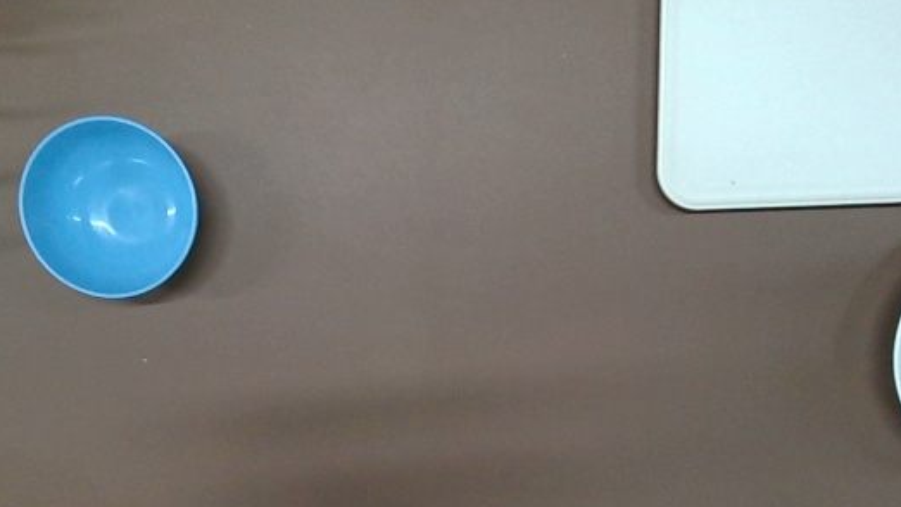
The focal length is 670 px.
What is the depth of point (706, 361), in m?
0.570
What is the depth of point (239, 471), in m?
0.587
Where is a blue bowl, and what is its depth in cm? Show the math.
Location: (107, 190)
Endpoints: (42, 142), (174, 273)
Size in pixels = sqrt((174 - 42)^2 + (273 - 142)^2) = 186 px
True size: about 13.6 cm
Distance = focal length * true size / size in pixels = 670 * 13.6 / 186 = 49.0 cm
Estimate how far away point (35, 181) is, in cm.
50.4
